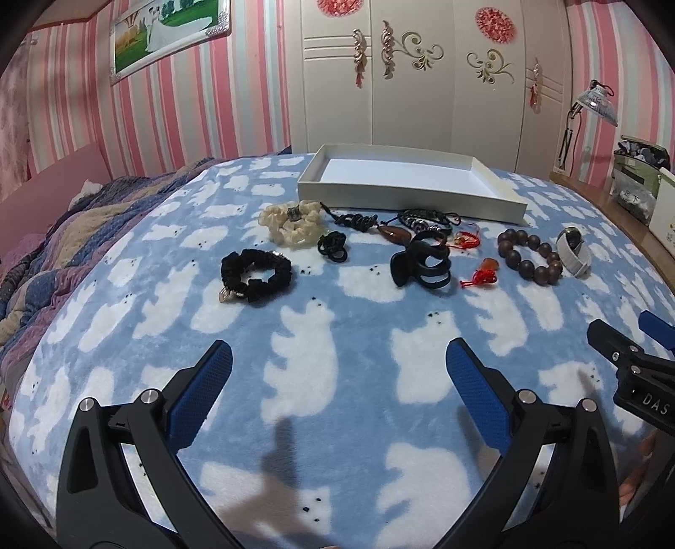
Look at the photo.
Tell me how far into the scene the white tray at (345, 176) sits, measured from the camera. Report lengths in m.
The depth is 0.43 m.

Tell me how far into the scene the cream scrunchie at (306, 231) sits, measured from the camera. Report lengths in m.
The depth is 0.26 m.

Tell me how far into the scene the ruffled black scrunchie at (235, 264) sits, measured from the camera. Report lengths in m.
The depth is 0.22 m.

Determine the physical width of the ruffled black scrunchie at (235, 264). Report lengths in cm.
It's about 6 cm across.

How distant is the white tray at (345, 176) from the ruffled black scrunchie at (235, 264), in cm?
approx 29 cm

